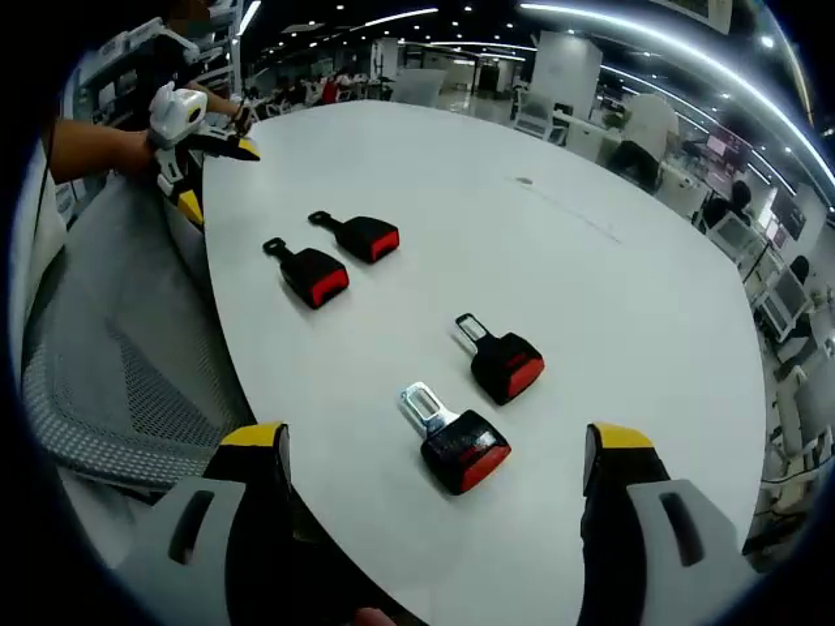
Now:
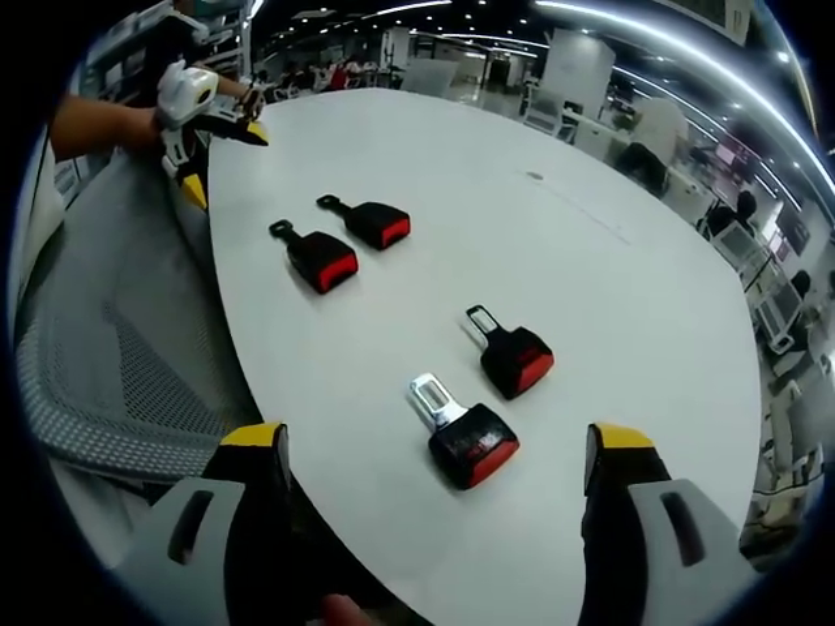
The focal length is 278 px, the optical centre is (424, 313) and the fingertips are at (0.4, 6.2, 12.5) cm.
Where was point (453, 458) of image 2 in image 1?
[445, 464]
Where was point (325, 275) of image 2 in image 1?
[317, 291]
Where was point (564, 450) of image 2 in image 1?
[557, 453]
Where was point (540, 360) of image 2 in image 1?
[530, 365]
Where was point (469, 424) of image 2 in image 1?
[459, 430]
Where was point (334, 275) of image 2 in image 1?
[326, 291]
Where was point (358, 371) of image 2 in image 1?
[351, 381]
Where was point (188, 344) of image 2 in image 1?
[188, 362]
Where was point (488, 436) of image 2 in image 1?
[479, 441]
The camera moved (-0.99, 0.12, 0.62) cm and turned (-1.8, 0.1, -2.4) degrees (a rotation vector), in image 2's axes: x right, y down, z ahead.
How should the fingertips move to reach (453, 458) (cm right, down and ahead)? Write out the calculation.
Match in image 1: (445, 464)
Lens distortion: too large to triangulate
Depth by eye ≈ 16.5 cm
Right of the camera ≈ 1.9 cm
Down from the camera ≈ 9.6 cm
From the fingertips = (right, down, depth) - fingertips = (1.9, 9.6, 16.5) - (0.4, 6.2, 12.5) = (1.5, 3.4, 4.0) cm
If I closed now, would that point be between the fingertips? no
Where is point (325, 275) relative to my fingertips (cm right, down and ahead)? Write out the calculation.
Match in image 1: (317, 291)
Lens distortion: small
With the camera's turn undone = (317, 291) rotated by (1.8, -0.1, 2.4) degrees = (317, 278)
Parallax in x = 317 - 325 = -8 px, too small to triangulate
Depth by eye ≈ 25.4 cm
Right of the camera ≈ -9.5 cm
Down from the camera ≈ -3.7 cm
From the fingertips = (right, down, depth) - fingertips = (-9.5, -3.7, 25.4) - (0.4, 6.2, 12.5) = (-9.9, -9.9, 12.9) cm
If I closed now, would that point be between the fingertips? no
